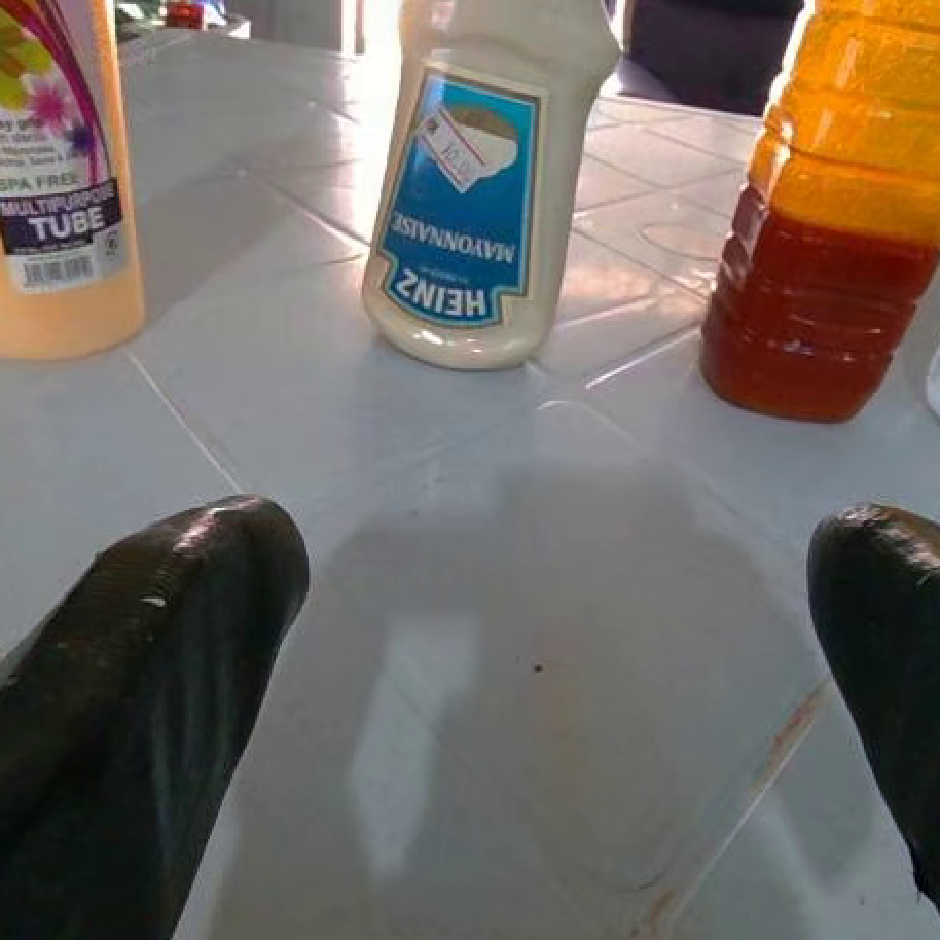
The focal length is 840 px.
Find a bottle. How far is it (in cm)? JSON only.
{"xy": [500, 73], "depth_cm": 20.8}
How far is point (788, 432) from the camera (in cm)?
26.6
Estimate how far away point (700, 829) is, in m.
0.142
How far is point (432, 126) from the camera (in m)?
0.220
